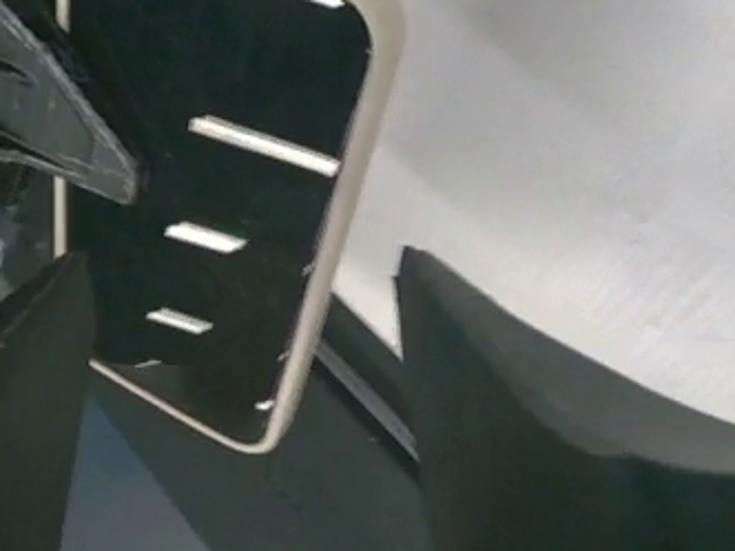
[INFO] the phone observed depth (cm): 17.0
